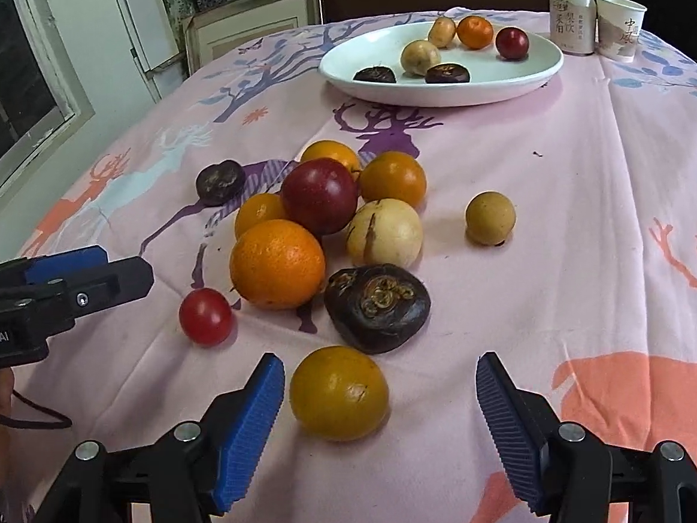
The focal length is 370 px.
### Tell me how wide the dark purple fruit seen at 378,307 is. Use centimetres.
About 4.3 cm.

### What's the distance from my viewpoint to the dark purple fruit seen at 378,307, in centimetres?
Around 15.7 cm.

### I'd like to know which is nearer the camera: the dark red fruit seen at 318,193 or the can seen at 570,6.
The dark red fruit is the nearer one.

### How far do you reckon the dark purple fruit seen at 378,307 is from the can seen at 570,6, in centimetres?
It comes to 45.2 cm.

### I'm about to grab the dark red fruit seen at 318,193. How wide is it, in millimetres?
It's about 38 mm across.

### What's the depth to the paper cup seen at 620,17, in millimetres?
Estimated at 307 mm.

